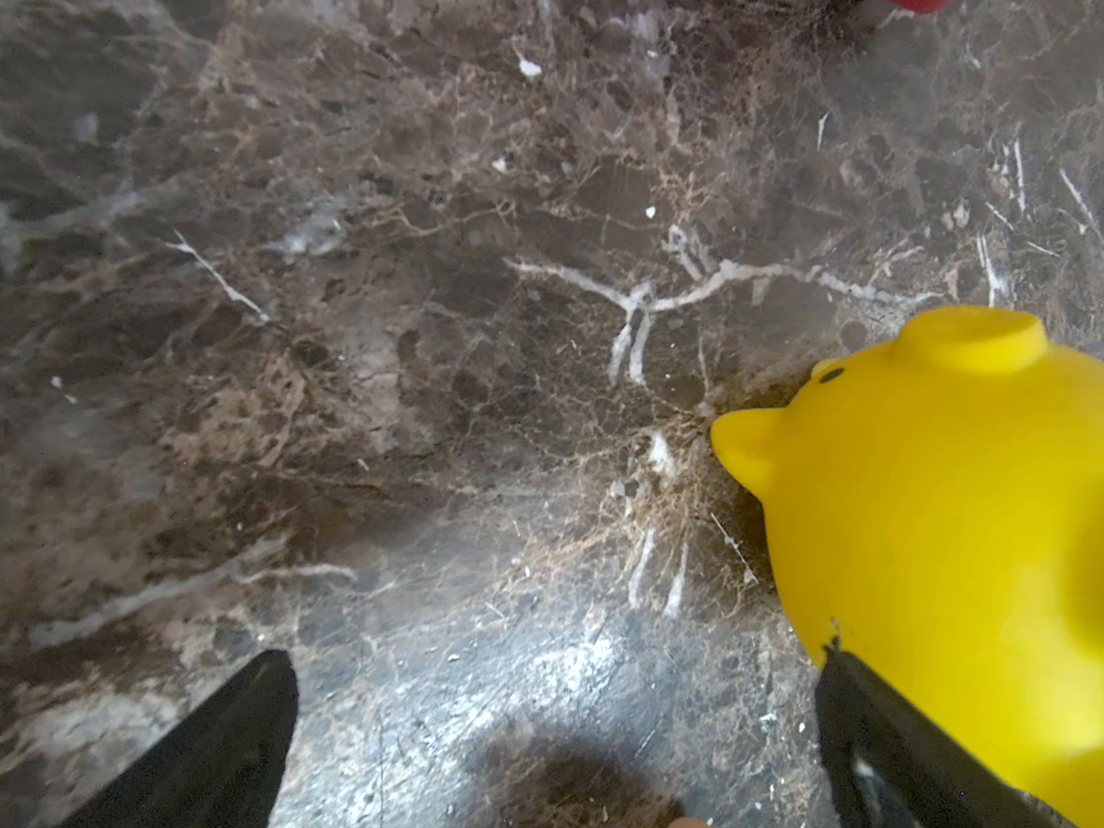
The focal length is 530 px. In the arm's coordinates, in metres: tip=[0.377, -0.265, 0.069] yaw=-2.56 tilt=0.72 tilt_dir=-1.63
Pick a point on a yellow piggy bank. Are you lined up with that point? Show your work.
Yellow piggy bank: pixel (997, 509)
Where the gripper would land if lowered straight down: (460, 596)
Gap right in the picture ≈ 0.091 m
Gap up in the picture ≈ 0.026 m
Picture right, in the arm's axes = (cos(yaw), sin(yaw)) = (cos(-2.56), sin(-2.56)) = (-0.836, -0.549)
Picture up, in the arm's axes = (-sin(yaw), cos(yaw)) = (0.549, -0.836)
Move = gap right × picture right + gap up × picture up = 0.091 × (-0.836, -0.549) + 0.026 × (0.549, -0.836) = (-0.062, -0.072) m
Target = tip + move = (0.377, -0.265) + (-0.062, -0.072) = (0.315, -0.337) m
Distance to move = √((-0.062)² + (-0.072)²) = 0.095 m
Lined up (within 0.02 m)? 0.095 ≥ 0.02, so no
